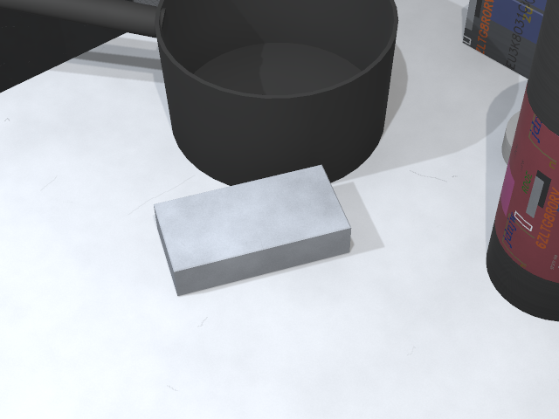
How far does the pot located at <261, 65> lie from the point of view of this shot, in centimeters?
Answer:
It's 80.0cm away.
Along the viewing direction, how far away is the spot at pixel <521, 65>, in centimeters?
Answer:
Looks like 78.9cm.
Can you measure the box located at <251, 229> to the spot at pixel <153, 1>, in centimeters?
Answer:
My estimate is 133.0cm.
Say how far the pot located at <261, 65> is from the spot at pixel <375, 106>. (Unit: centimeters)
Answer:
About 13.7cm.
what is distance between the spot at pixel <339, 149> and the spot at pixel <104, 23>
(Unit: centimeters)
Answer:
Straight line: 18.8cm.
